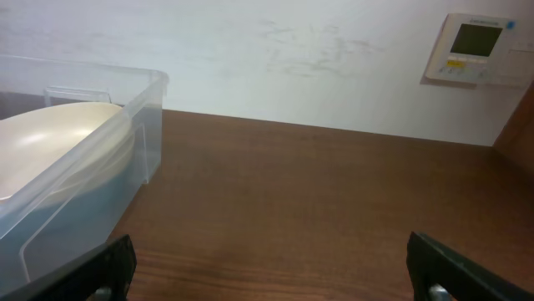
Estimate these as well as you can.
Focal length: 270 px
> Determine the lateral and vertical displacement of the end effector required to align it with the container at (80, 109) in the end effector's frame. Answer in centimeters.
26.4 centimeters to the left; 3.5 centimeters down.
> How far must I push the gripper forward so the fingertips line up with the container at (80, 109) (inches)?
11.7 inches.
